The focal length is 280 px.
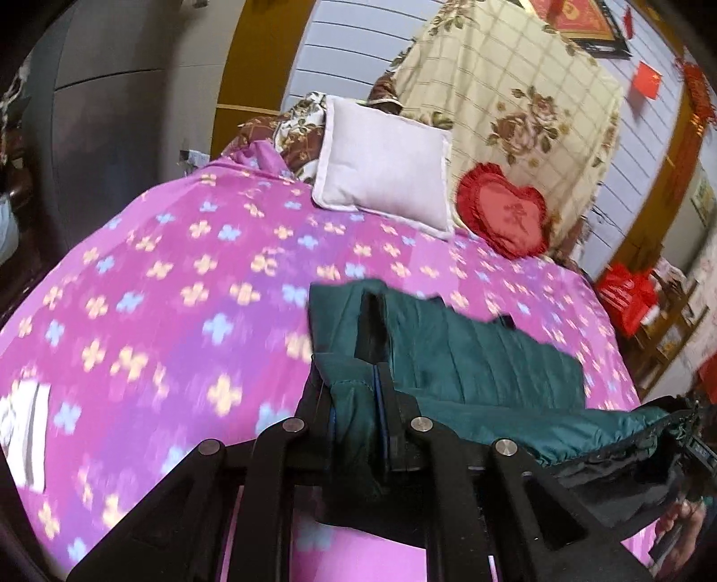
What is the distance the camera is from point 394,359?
0.267 m

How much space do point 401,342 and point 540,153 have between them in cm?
100.6

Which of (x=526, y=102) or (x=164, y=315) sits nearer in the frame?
(x=164, y=315)

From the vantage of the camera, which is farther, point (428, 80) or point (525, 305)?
point (428, 80)

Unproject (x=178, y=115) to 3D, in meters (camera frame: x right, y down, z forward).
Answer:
(-0.918, -0.943, 0.939)

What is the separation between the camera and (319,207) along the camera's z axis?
0.616 metres

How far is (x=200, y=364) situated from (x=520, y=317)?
60.6cm

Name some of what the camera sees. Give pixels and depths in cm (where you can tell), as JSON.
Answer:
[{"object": "folded rose-print quilt", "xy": [516, 90], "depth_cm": 62.9}, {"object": "red bag", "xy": [628, 296]}, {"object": "red heart cushion", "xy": [502, 215], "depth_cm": 87.0}, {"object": "dark green quilted jacket", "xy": [471, 358], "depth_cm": 29.1}, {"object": "purple flowered sheet", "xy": [179, 278], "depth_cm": 33.6}, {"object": "white pillow", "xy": [386, 166], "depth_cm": 65.4}]

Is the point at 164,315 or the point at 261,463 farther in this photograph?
the point at 164,315

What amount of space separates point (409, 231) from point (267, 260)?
0.385 m

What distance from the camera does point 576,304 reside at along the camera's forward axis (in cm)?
73.5

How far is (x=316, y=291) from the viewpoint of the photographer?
13.20 inches

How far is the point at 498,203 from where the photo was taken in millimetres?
872

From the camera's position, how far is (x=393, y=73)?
2.134ft

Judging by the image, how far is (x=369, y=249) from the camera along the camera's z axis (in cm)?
54.1

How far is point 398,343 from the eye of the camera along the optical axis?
0.281 meters

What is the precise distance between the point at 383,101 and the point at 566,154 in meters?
0.721

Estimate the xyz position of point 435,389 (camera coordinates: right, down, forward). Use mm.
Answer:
(76, 88, 256)
